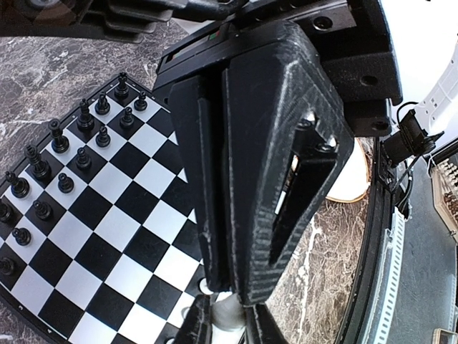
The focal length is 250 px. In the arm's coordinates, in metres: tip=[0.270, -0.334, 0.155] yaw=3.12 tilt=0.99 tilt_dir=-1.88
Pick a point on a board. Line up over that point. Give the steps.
Board: at (109, 271)
Going straight down, the gripper lands at: (228, 303)
Gap right in the image ≈ -0.056 m
Gap up in the image ≈ 0.018 m
Image right, in the arm's axes = (cos(yaw), sin(yaw)) = (cos(3.12), sin(3.12)) = (-1.000, 0.022)
Image up, in the arm's axes = (-sin(yaw), cos(yaw)) = (-0.022, -1.000)
Move = gap right × image right + gap up × image up = -0.056 × (-1.000, 0.022) + 0.018 × (-0.022, -1.000) = (0.056, -0.019) m
Target = tip + move = (0.270, -0.334) + (0.056, -0.019) = (0.326, -0.353) m
Distance to move = √(0.056² + (-0.019)²) = 0.059 m
Lined up before the move (within 0.02 m)? 0.059 ≥ 0.02, so no
